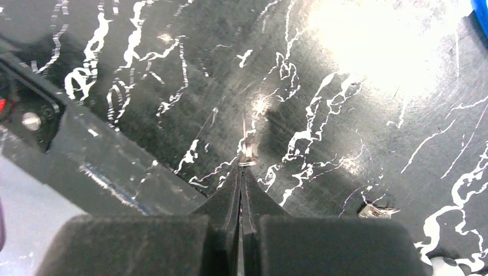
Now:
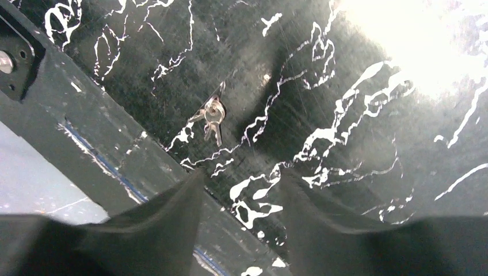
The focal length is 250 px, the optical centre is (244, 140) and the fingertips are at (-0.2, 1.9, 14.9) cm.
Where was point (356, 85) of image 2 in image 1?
[318, 92]
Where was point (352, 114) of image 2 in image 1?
[320, 115]
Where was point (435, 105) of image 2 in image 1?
[380, 97]
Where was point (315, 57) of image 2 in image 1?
[282, 77]
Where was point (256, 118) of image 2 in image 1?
[247, 132]
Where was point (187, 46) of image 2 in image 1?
[182, 84]
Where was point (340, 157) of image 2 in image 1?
[319, 152]
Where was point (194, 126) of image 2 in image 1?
[197, 148]
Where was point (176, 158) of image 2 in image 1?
[185, 178]
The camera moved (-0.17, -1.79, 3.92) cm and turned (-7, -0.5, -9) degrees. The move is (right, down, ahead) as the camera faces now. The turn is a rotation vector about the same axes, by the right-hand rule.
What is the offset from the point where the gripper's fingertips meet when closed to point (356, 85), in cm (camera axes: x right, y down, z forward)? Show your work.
Match in image 1: (318, 92)
Lens distortion: small
Without the rotation = (318, 92) rotated by (7, 0.5, 9) degrees = (332, 72)
Parallax in x = 332 - 356 = -24 px
Pixels from centre = 332 - 244 = 88 px
Depth = (focal length * move right - pixels from centre * move ahead) / parallax = (250 * (-0.17) - 88 * 3.92) / (-24) = (-42.5 - 344.96) / (-24) = -387.46 / (-24) = 16.1 cm
Right of the camera = (x - centre x) * depth / focal length = (356 - 244) * 16.1 / 250 = 7.2 cm
Down from the camera = (y - centre y) * depth / focal length = (85 - 140) * 16.1 / 250 = -3.5 cm
Offset = (right, down, depth) - fingertips = (7.2, -3.5, 16.1) - (-0.2, 1.9, 14.9) = (7.4, -5.4, 1.2) cm
Between the fingers? no
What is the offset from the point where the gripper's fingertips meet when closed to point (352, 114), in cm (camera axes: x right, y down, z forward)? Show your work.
Match in image 1: (320, 115)
Lens distortion: small
Without the rotation = (320, 115) rotated by (7, 0.5, 9) degrees = (329, 96)
Parallax in x = 329 - 352 = -23 px
Pixels from centre = 329 - 244 = 85 px
Depth = (focal length * move right - pixels from centre * move ahead) / parallax = (250 * (-0.17) - 85 * 3.92) / (-23) = (-42.5 - 333.2) / (-23) = -375.7 / (-23) = 16.3 cm
Right of the camera = (x - centre x) * depth / focal length = (352 - 244) * 16.3 / 250 = 7.0 cm
Down from the camera = (y - centre y) * depth / focal length = (114 - 140) * 16.3 / 250 = -1.7 cm
Offset = (right, down, depth) - fingertips = (7.0, -1.7, 16.3) - (-0.2, 1.9, 14.9) = (7.2, -3.6, 1.4) cm
Between the fingers? no
